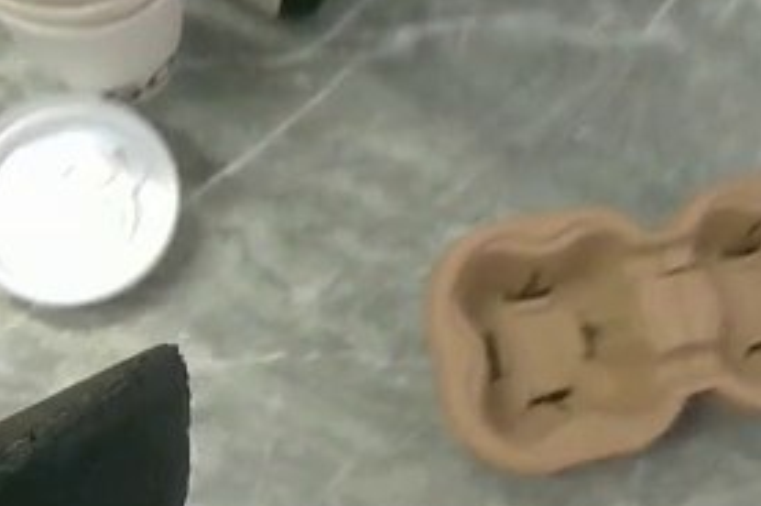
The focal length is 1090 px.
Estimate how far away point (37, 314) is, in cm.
47.0
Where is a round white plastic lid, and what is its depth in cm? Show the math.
Position in the image: (72, 202)
Edges: (44, 97), (96, 305)
Span in pixels = √((96 − 44)² + (305 − 97)²) = 214 px
Actual span ≈ 9.6 cm
Distance = focal length × actual span ÷ span in pixels = 1090 × 9.6 ÷ 214 = 48.9 cm
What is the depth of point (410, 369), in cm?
50.2
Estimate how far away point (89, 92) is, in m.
0.473
